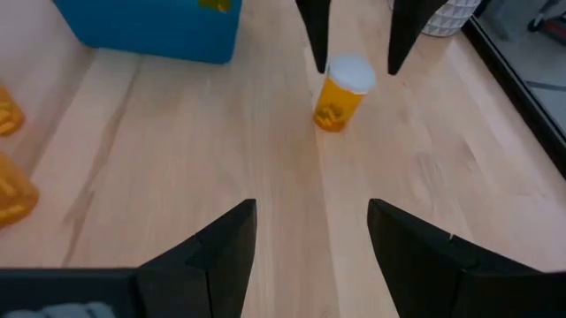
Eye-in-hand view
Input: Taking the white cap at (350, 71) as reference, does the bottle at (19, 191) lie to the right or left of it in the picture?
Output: left
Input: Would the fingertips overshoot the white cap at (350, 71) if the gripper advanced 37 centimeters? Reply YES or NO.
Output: YES
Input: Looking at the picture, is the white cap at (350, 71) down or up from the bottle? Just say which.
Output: up
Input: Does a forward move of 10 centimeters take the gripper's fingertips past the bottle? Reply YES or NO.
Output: YES
